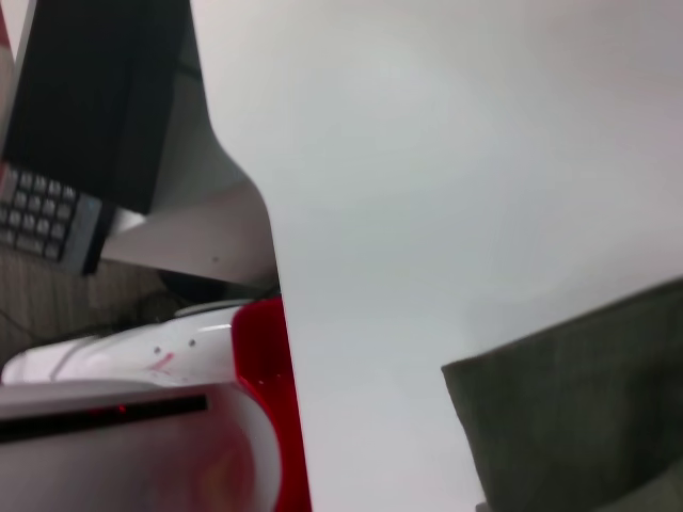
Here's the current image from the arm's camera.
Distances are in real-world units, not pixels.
The distance from pixel (428, 480) to pixel (151, 308) is 108.7 cm.
The distance from pixel (167, 165) to pixel (111, 446) is 27.0 cm.
The distance from pixel (605, 418) to pixel (361, 53) is 19.9 cm.
Of the pair pixel (605, 418) and pixel (167, 165), the one farther out is pixel (167, 165).
In this image, the depth of pixel (151, 308) is roughly 128.2 cm.
Along the camera's viewing axis, pixel (111, 446) is 61.6 cm out.
Of pixel (481, 365) and pixel (361, 53), the one farther from the camera is pixel (361, 53).
Pixel (428, 480) appears at a camera distance of 28.1 cm.
